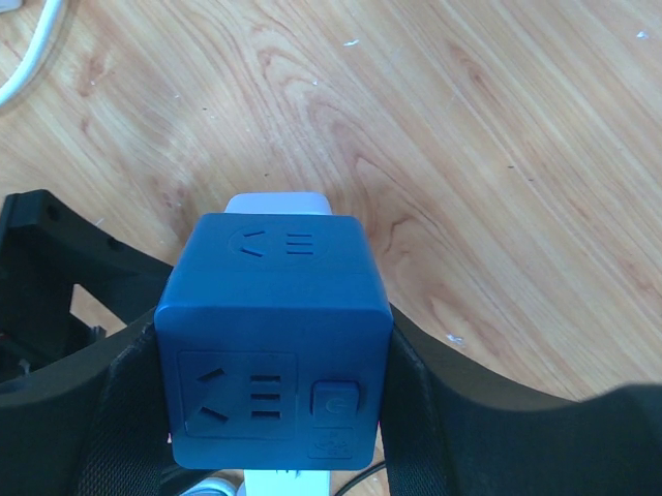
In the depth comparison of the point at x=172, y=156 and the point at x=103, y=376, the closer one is the point at x=103, y=376.
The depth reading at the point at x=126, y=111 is 261 mm.
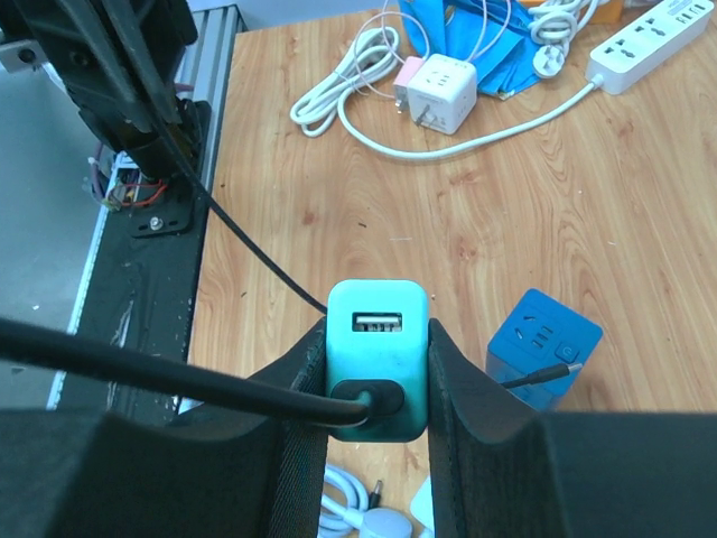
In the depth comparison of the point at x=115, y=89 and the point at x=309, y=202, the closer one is the point at x=115, y=89.
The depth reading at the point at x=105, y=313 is 510 mm.
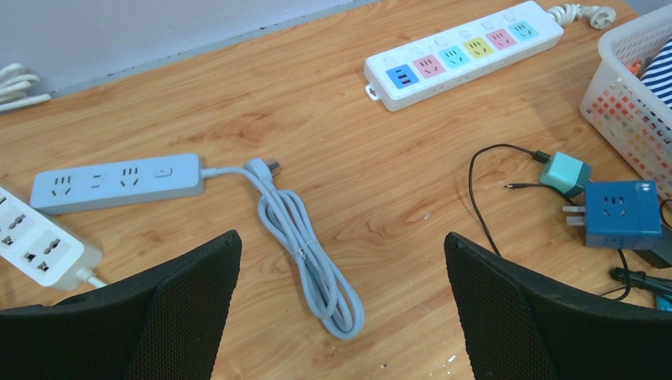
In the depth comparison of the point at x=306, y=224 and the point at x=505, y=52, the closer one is the point at x=306, y=224.
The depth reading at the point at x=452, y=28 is 535 mm.
